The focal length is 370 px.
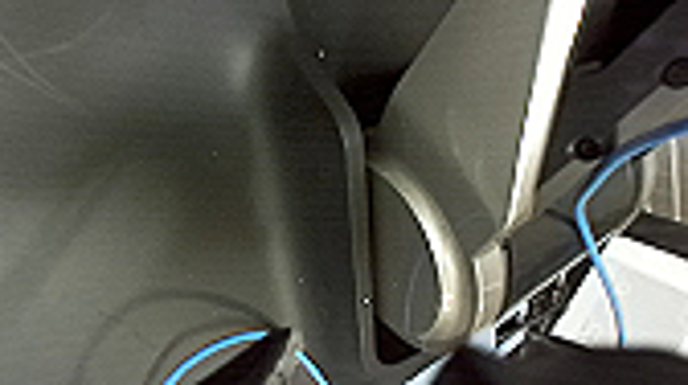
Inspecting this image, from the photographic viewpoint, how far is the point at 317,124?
16.8cm

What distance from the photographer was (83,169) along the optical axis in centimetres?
14.9

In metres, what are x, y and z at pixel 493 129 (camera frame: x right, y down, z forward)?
(0.056, -0.027, 0.132)

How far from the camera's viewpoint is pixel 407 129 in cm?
16.0

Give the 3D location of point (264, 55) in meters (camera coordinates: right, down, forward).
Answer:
(-0.036, -0.071, 0.175)

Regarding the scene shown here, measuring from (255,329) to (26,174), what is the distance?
5.13 inches

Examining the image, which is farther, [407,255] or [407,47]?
[407,47]

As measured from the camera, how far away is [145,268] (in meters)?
0.171

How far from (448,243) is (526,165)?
45 mm

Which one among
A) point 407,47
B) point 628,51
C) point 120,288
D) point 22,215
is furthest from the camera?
point 407,47

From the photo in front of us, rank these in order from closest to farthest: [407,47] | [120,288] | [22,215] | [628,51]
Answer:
[628,51] → [22,215] → [120,288] → [407,47]

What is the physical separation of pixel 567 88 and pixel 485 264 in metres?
0.072

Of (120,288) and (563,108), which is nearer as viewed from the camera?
(563,108)

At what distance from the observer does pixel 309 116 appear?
17.0 cm

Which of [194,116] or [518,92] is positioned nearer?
[518,92]

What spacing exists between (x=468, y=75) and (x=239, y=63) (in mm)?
104

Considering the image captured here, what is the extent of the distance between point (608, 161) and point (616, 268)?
83.9 cm

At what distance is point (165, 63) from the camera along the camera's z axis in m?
0.157

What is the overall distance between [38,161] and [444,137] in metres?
0.158

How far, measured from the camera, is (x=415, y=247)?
0.166m

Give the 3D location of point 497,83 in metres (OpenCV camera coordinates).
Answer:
(0.055, -0.042, 0.128)

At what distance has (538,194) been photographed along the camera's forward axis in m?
0.133

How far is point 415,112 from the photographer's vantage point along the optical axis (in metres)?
0.154
